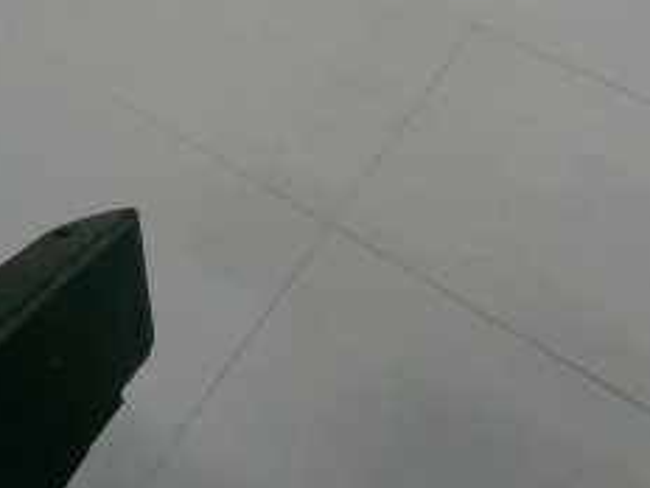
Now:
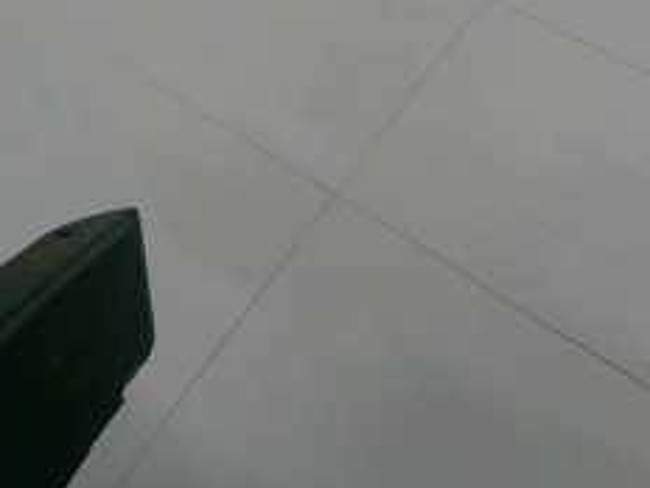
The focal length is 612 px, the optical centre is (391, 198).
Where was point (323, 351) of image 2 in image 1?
[322, 378]
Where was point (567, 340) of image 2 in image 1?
[561, 361]
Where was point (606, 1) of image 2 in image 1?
[592, 26]
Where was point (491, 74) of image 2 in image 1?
[482, 100]
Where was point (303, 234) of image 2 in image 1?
[301, 262]
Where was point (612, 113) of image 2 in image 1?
[600, 135]
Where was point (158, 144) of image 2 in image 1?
[160, 179]
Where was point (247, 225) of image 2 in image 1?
[247, 255]
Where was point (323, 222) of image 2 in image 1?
[320, 251]
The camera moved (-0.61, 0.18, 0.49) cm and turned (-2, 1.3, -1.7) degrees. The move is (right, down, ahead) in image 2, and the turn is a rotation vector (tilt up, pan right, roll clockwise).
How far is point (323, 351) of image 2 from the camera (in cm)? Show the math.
In image 1: (322, 378)
Lens distortion: small
Corrected for the turn = (322, 378) rotated by (2, -1.3, 1.7) degrees = (304, 353)
Shift in x = 304 - 323 = -19 px
Pixels from centre = 304 - 391 = -87 px
Depth = (focal length * move right - pixels from centre * move ahead) / shift = (612 * (-0.61) - (-87) * 0.49) / (-19) = (-373.32 - (-42.63)) / (-19) = -330.69 / (-19) = 17.4 cm
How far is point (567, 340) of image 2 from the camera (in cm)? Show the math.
In image 1: (561, 361)
Lens distortion: small
Corrected for the turn = (561, 361) rotated by (2, -1.3, 1.7) degrees = (540, 342)
Shift in x = 540 - 567 = -27 px
Pixels from centre = 540 - 391 = 149 px
Depth = (focal length * move right - pixels from centre * move ahead) / shift = (612 * (-0.61) - 149 * 0.49) / (-27) = (-373.32 - 73.01) / (-27) = -446.33 / (-27) = 16.5 cm
